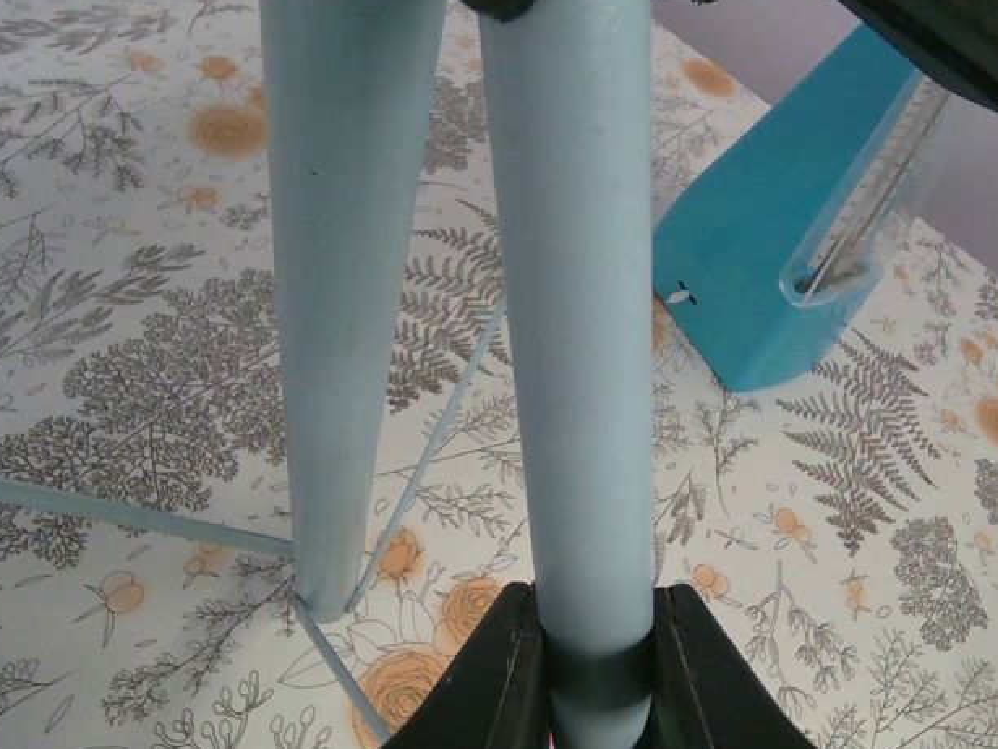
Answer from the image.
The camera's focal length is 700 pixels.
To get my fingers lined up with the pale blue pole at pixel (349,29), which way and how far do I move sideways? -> left: 3.0 cm
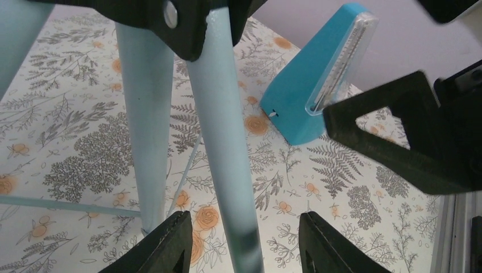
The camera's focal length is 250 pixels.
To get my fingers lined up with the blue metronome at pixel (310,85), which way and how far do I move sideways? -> right: 9.1 cm
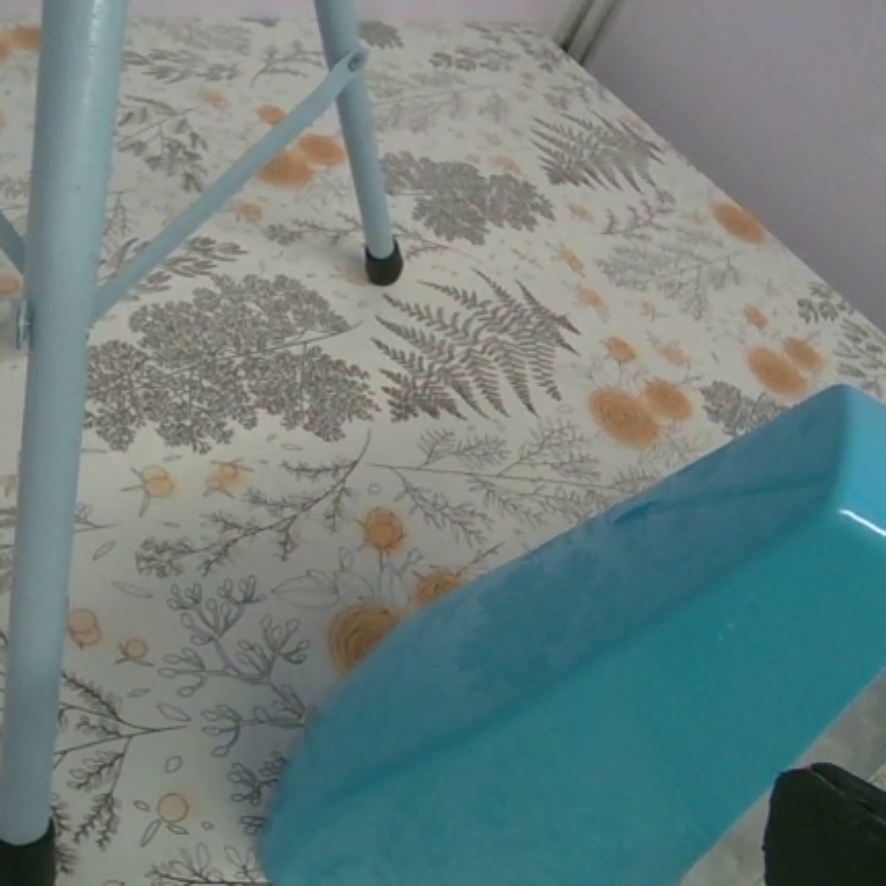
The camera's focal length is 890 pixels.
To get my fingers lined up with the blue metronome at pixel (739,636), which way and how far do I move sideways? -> right: 6.8 cm
